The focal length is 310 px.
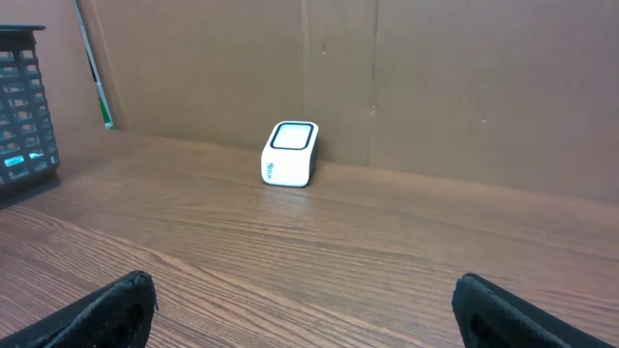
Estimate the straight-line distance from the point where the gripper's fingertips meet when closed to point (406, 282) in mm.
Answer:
297

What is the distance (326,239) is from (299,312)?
0.13 m

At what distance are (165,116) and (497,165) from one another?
0.80m

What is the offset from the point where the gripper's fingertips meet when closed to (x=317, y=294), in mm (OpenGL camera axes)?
(12, -98, -247)

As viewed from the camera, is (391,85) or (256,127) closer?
(391,85)

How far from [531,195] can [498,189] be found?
4.9 centimetres

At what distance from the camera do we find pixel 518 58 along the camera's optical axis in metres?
0.48

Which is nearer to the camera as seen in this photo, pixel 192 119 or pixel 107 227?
pixel 107 227

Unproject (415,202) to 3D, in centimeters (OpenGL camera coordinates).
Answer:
(17.9, -4.9, -51.7)

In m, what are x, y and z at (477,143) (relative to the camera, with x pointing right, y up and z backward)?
(0.302, 0.052, -0.553)

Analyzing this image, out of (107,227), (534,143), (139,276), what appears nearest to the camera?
(139,276)

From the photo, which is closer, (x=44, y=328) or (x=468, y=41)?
(x=44, y=328)

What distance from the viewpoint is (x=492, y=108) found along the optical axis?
523 mm

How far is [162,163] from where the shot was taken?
2.271 ft

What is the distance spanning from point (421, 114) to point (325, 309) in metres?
0.40

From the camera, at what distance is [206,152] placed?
2.486ft

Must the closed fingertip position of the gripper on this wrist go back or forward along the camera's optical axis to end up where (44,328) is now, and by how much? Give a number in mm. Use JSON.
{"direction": "back", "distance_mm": 35}

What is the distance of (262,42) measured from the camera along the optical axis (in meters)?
0.65

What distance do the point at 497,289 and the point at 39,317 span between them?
0.42 metres

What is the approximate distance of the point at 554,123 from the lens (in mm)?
494

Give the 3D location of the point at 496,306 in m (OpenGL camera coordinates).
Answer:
(0.046, -0.032, -0.075)

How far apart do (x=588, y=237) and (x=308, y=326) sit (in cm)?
40.3

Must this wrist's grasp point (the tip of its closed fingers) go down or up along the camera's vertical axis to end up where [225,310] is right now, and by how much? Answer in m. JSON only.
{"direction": "down", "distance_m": 0.108}

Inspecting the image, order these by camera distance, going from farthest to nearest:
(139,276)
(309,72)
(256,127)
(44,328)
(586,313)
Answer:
1. (256,127)
2. (309,72)
3. (586,313)
4. (139,276)
5. (44,328)

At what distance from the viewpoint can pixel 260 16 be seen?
63.1 centimetres

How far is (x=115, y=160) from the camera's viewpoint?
2.352 ft

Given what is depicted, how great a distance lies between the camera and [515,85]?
49.6 centimetres
